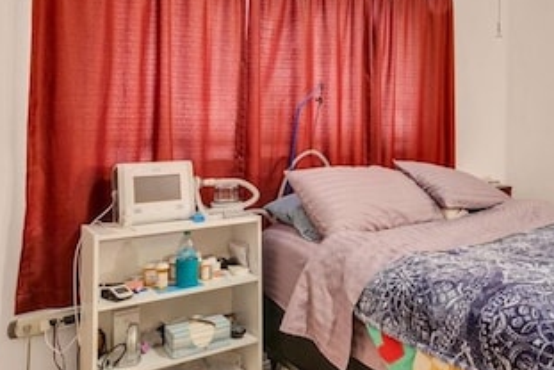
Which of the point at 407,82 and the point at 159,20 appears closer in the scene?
the point at 159,20

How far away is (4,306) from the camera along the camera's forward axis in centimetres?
260

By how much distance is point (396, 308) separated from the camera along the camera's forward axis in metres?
1.94

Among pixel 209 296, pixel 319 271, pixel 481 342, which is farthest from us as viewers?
pixel 209 296

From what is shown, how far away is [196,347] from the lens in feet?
8.46

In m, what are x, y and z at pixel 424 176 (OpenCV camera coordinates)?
(0.79, -0.04, 3.00)

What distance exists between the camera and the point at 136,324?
263 centimetres

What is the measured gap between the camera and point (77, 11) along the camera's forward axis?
8.27 feet

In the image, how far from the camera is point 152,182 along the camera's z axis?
253cm

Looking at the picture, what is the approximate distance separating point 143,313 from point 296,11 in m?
1.62

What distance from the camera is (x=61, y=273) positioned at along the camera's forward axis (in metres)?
2.63

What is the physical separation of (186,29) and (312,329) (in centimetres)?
146

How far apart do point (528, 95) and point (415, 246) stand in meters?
2.11

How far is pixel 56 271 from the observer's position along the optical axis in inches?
103

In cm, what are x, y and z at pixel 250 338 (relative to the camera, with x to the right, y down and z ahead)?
(-10, 66, 269)

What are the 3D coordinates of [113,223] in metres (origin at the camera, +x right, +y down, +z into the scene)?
(-0.66, 0.14, 2.60)

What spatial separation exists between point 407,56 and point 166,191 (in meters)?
1.68

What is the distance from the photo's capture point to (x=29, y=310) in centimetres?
260

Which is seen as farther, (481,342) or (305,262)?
(305,262)

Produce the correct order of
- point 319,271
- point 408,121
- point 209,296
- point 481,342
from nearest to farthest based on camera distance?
1. point 481,342
2. point 319,271
3. point 209,296
4. point 408,121

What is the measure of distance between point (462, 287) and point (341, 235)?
2.36ft

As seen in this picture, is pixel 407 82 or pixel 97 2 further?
pixel 407 82

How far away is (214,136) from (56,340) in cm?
107
